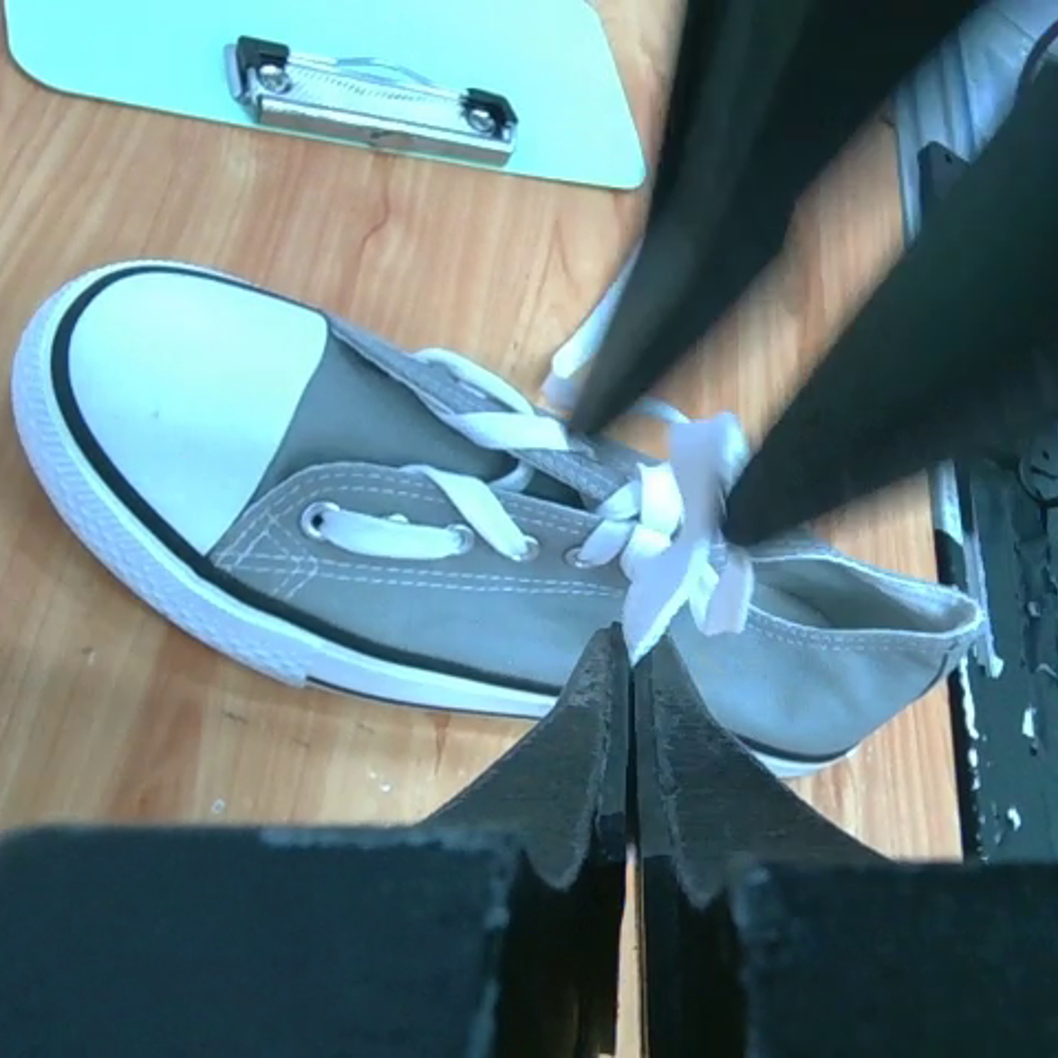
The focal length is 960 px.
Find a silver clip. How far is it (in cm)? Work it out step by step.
Pixel: (362, 100)
Edge pixels: (229, 78), (516, 126)
Size in the image = sqrt((516 - 229)^2 + (126 - 78)^2) = 291 px
Actual size ≈ 9.8 cm
Depth = focal length * actual size / size in the image = 960 * 9.8 / 291 = 32.3 cm
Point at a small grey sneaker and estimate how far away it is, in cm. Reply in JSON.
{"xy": [362, 519], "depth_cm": 21.8}
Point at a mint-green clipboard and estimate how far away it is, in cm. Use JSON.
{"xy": [128, 54], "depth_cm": 28.2}
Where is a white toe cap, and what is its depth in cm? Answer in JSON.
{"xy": [195, 351], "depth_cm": 21.3}
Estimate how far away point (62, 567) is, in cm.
22.2
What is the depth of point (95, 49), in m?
0.28
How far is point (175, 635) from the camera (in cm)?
23.0
